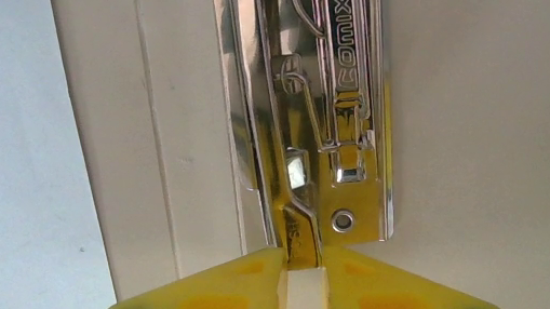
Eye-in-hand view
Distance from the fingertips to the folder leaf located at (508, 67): 6.4 centimetres.
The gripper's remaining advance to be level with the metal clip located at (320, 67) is 1.3 centimetres.
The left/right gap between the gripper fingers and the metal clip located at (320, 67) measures 0.3 centimetres right.
